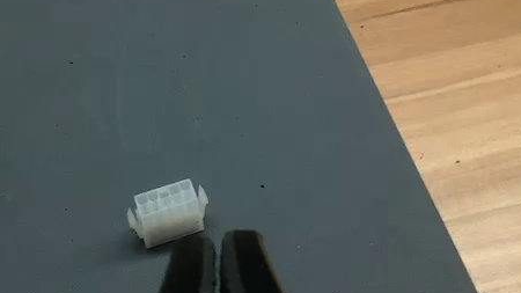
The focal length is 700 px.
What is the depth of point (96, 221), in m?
0.279
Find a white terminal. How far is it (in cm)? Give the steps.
Location: (167, 213)
Edge pixels: (129, 226), (207, 200)
Size in pixels = √((207 − 129)² + (226 − 200)²) = 82 px
True size ≈ 3.1 cm
Depth = focal length × true size / size in pixels = 700 × 3.1 / 82 = 26.5 cm
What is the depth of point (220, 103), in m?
0.309
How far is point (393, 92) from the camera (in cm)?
30.8
